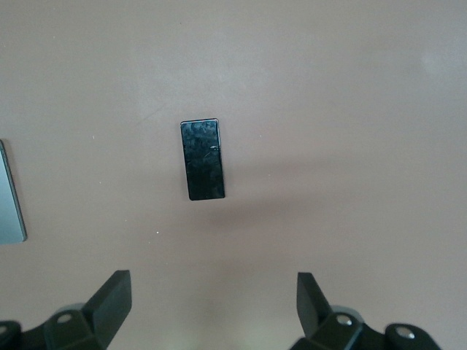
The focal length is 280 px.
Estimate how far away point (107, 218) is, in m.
0.58
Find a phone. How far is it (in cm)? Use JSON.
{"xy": [200, 134], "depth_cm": 54.3}
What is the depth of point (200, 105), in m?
0.54
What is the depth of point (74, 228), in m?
0.58
